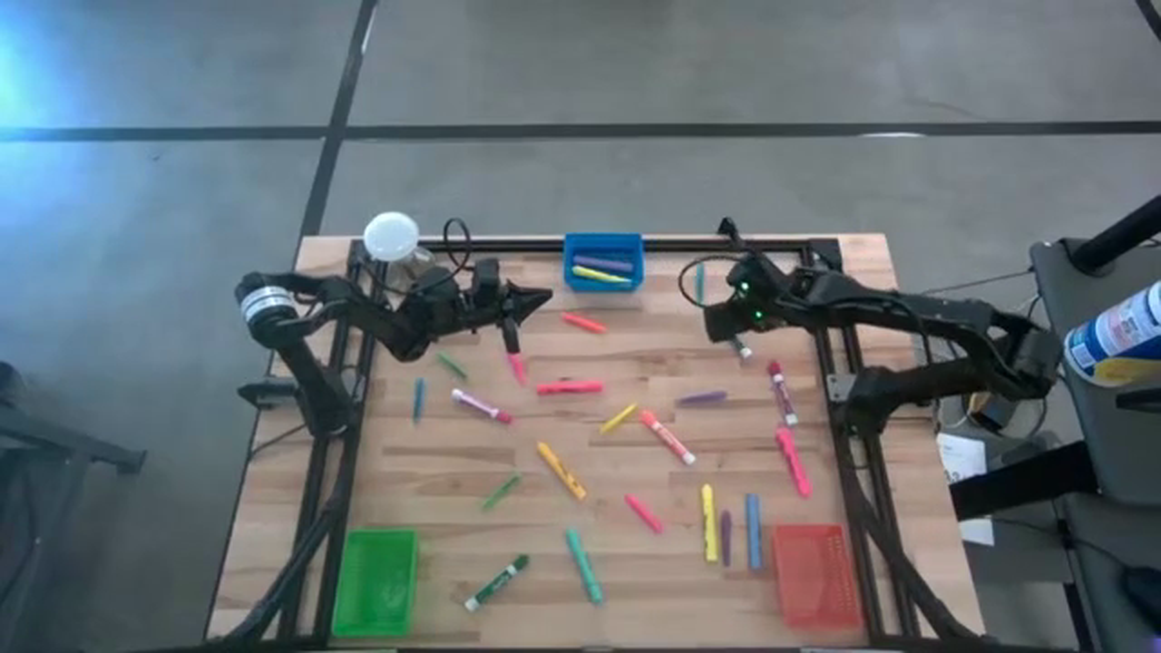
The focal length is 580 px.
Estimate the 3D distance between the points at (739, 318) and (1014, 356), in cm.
38.1
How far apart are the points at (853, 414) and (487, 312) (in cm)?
61.7
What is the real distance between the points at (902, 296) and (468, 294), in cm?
63.7
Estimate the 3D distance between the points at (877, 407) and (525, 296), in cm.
58.4
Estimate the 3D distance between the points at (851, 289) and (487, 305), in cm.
54.1
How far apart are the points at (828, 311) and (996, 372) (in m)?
0.202
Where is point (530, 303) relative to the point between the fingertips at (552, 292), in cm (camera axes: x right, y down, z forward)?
-3.6, 1.9, -1.5
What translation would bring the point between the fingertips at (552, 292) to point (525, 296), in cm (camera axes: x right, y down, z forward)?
-4.5, 0.7, -2.2
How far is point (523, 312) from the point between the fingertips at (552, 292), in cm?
6.1
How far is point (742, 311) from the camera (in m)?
0.981
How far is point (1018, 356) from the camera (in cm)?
67.6
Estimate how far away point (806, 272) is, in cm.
85.2
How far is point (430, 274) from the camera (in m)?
0.882
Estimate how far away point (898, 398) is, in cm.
86.6
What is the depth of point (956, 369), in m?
0.770
